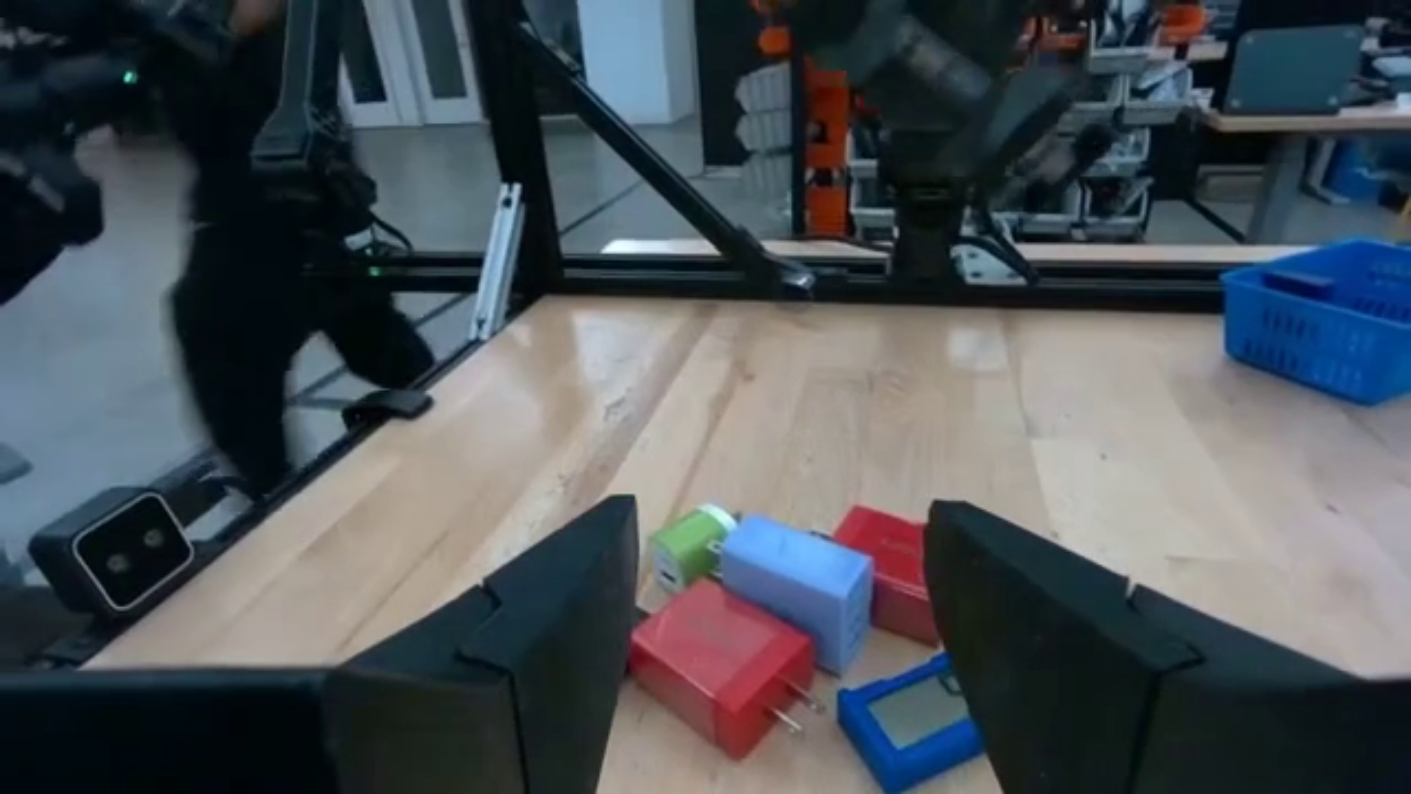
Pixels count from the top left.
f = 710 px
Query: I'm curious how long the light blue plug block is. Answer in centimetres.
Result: 6.6 centimetres
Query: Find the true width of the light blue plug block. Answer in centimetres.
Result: 3.7 centimetres
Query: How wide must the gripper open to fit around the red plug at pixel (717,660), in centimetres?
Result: 6.0 centimetres
